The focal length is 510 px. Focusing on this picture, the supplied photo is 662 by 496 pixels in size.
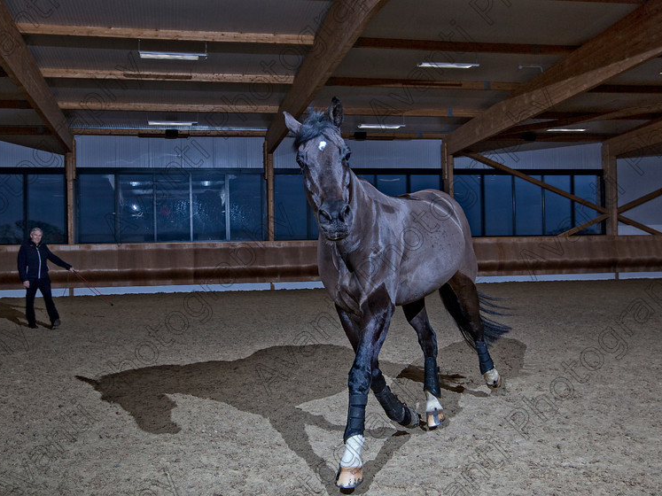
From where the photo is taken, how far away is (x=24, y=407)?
4065mm

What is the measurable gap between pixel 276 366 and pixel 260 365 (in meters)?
0.19

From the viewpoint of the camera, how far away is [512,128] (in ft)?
48.3

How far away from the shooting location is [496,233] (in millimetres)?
43329

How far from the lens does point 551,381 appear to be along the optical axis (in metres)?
4.56

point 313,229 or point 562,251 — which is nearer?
point 562,251

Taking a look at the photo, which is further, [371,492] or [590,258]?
[590,258]

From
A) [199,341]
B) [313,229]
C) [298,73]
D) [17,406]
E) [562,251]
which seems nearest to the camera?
[17,406]

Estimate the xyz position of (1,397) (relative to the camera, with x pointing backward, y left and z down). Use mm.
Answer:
(-4354, 2837, 1285)

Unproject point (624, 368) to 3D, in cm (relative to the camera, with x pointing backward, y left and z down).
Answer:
(-500, -290, 119)

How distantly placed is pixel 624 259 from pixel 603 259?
0.75 meters

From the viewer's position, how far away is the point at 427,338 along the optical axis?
3.98 metres

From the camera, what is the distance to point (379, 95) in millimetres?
13139

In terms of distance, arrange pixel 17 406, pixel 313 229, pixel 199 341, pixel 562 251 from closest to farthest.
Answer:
pixel 17 406, pixel 199 341, pixel 562 251, pixel 313 229

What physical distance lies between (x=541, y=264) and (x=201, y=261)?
31.3ft

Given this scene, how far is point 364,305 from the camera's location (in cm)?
300

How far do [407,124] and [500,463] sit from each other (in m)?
14.1

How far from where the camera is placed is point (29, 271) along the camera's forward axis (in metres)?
8.08

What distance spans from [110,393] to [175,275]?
893 cm

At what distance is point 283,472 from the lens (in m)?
2.85

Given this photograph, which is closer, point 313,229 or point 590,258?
point 590,258

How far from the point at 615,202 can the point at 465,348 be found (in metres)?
13.0

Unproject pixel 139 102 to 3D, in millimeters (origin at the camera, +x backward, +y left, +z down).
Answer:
(-12997, 4918, -3747)
